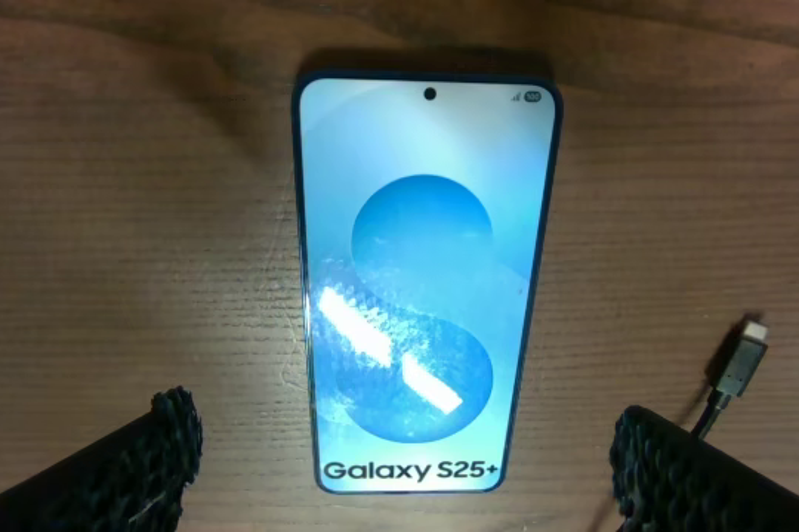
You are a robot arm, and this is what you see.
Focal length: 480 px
Question: Estimate the camera's range to the phone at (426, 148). Report lengths in centimeters.
Answer: 13.6 cm

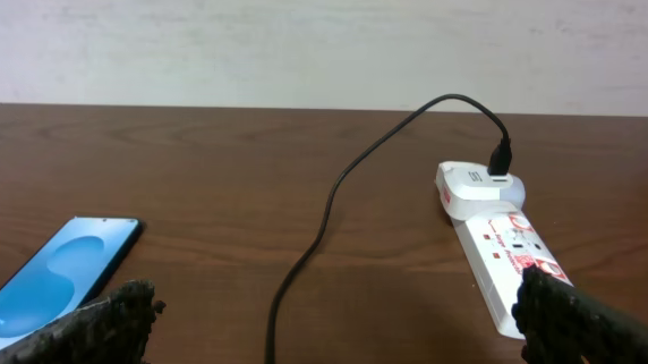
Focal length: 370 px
Question: Estimate the camera's range to the black plug. Report lengths in centimeters.
Answer: 33.3 cm

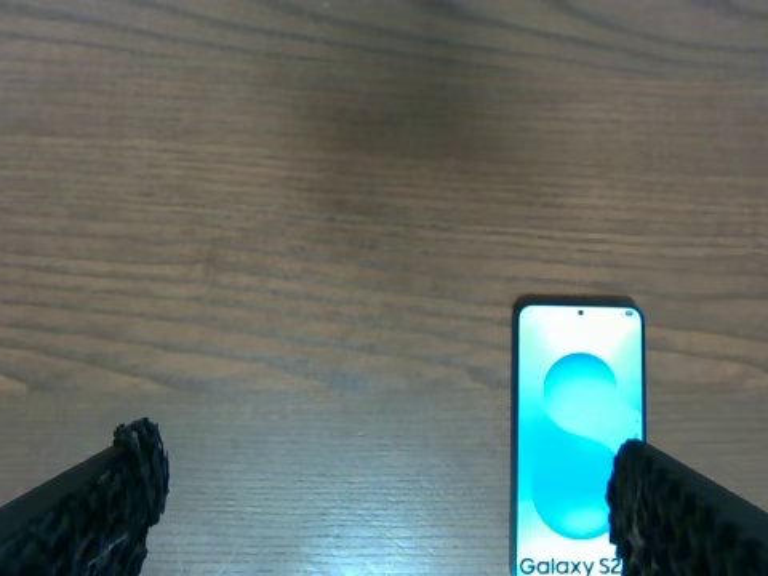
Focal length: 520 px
Question: Estimate the camera's range to the phone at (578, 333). Report lengths in centimeters.
Answer: 29.1 cm

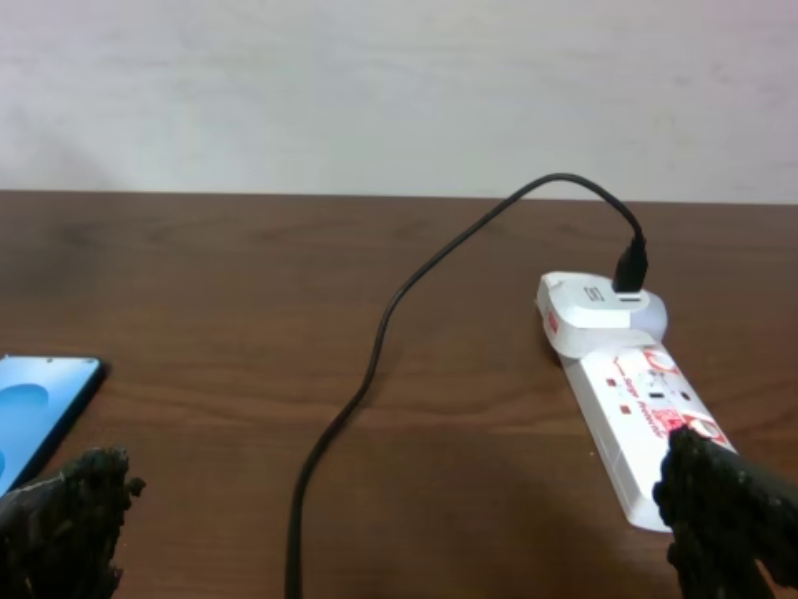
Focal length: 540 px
Question: Estimate the camera's range to the black plug. Report lengths in centimeters.
Answer: 33.1 cm

